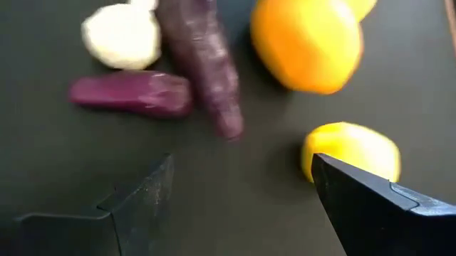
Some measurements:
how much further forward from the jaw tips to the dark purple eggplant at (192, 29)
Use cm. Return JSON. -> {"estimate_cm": 3.3}
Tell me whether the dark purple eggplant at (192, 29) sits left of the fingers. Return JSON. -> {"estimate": true}
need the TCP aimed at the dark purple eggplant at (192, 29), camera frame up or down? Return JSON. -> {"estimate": "up"}
